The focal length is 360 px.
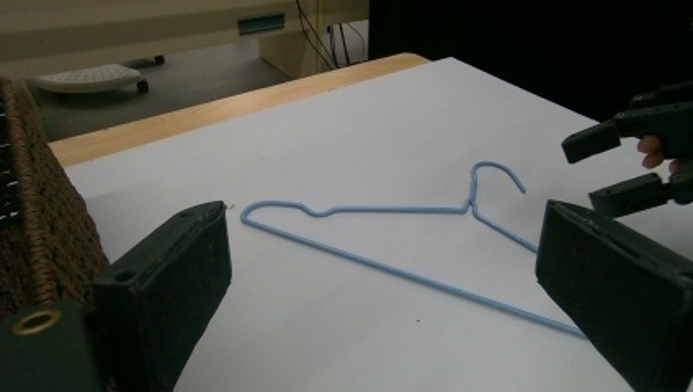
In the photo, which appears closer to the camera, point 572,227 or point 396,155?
point 572,227

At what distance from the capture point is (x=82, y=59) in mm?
1140

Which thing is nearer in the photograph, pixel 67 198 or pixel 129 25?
pixel 67 198

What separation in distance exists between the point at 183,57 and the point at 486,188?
1.99 m

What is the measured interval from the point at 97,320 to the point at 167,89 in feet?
6.08

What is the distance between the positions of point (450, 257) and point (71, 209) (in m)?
0.29

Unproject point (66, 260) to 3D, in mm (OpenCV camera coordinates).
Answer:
(-127, 29, 160)

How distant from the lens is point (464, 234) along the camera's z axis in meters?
0.33

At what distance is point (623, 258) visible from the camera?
68 millimetres

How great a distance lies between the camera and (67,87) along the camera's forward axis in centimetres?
143.6

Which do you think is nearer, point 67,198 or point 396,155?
point 67,198

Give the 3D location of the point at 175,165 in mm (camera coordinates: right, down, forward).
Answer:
(-182, -32, 375)

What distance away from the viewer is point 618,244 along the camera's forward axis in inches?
2.77

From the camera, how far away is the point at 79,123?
1.41 meters

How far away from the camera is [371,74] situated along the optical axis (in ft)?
2.03

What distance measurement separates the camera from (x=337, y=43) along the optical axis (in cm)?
177.0

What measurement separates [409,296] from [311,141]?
0.746ft
